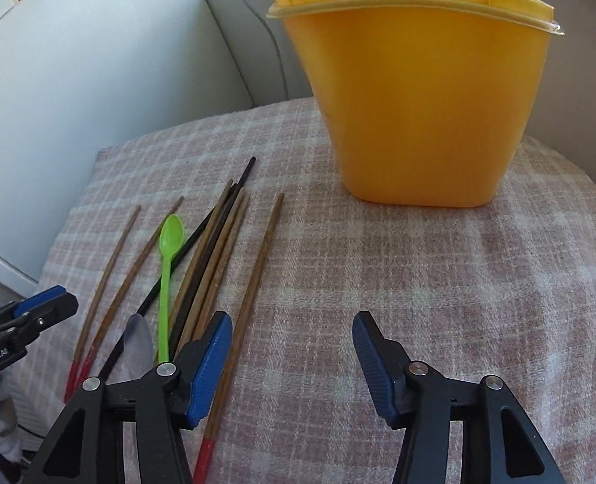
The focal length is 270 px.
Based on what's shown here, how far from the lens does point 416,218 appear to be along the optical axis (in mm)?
162

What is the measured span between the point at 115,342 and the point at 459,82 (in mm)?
272

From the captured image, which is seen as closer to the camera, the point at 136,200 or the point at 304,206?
the point at 304,206

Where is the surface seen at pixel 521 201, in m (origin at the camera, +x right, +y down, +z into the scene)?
(0.161, -0.030, 0.144)

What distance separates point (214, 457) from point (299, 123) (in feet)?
0.921

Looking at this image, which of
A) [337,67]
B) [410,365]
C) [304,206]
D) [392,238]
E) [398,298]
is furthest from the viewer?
[304,206]

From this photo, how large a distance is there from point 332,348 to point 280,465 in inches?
2.84

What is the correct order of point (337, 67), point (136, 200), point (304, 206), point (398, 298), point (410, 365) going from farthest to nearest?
1. point (136, 200)
2. point (304, 206)
3. point (398, 298)
4. point (337, 67)
5. point (410, 365)

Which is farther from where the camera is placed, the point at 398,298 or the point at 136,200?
the point at 136,200

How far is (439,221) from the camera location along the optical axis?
0.156 meters

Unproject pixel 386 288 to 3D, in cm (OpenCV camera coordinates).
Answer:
(5.0, 2.6, 14.4)

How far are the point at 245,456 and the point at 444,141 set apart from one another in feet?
0.636

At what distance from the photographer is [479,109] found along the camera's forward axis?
0.089 m

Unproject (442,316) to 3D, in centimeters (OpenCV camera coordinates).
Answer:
(7.7, 4.0, 12.5)

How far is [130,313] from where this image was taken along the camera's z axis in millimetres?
180

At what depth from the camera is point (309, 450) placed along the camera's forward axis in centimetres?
10.6

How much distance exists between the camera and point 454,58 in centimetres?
7.2

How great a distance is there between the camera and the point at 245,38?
39.4cm

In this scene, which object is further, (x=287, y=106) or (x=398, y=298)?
(x=287, y=106)

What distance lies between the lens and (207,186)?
0.234 m

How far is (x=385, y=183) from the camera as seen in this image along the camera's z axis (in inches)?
6.08

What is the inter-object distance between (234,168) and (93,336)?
0.203 m

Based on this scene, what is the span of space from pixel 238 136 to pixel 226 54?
1.137ft
